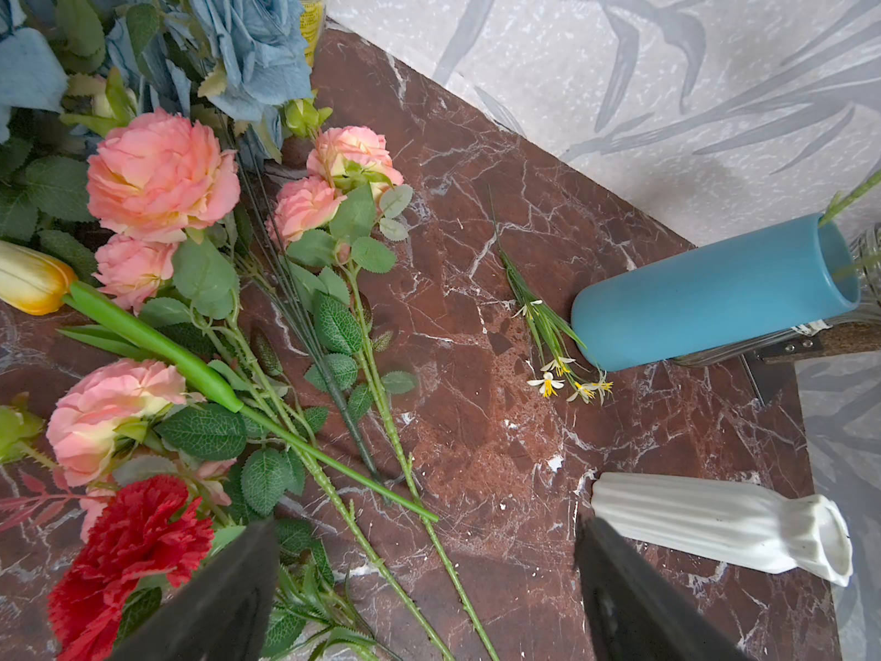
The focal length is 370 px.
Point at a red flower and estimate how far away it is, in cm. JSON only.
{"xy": [141, 545], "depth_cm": 16.1}
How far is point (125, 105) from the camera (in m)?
0.21
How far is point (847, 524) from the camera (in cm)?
62.0
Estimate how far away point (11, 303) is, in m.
0.21
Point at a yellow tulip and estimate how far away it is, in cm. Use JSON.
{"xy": [16, 271], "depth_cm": 20.5}
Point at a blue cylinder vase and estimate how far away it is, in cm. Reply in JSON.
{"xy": [750, 285], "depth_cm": 28.9}
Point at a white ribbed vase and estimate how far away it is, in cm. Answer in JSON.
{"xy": [739, 524], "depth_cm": 27.9}
